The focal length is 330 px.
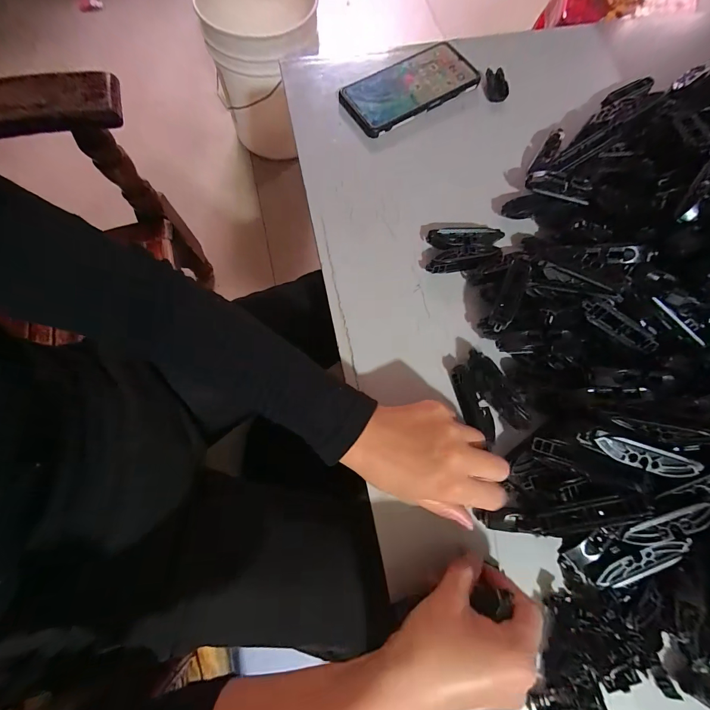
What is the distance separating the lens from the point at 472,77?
41.8 centimetres

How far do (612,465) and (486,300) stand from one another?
174 millimetres

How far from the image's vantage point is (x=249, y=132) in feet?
3.460

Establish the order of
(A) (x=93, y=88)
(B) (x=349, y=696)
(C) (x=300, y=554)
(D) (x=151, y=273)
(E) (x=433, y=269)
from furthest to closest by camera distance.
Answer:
(A) (x=93, y=88), (C) (x=300, y=554), (E) (x=433, y=269), (D) (x=151, y=273), (B) (x=349, y=696)

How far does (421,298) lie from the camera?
34.9 centimetres

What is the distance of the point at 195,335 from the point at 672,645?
45.1cm

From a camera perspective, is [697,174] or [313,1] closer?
[697,174]

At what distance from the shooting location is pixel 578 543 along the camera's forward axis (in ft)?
0.845

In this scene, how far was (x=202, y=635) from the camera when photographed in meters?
0.345

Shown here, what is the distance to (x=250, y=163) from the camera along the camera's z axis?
1197 millimetres

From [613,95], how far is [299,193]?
0.796 m

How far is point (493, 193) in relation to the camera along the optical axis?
39.2 centimetres

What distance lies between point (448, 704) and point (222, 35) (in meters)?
1.167

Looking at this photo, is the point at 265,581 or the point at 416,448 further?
the point at 265,581

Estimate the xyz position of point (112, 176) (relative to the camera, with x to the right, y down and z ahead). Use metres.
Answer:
(-0.413, -0.304, 0.571)

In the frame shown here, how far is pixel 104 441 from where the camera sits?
11.15 inches

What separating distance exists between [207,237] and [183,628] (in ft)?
3.724

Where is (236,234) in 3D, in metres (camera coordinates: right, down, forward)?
(-0.409, -0.417, 1.157)

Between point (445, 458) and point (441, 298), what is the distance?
0.172 meters

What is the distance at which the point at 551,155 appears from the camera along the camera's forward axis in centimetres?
38.1

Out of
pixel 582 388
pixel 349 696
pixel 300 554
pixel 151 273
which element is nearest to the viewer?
pixel 349 696

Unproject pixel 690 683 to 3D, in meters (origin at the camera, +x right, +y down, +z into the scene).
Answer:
(0.254, 0.249, 0.254)

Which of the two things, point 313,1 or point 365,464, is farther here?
point 313,1
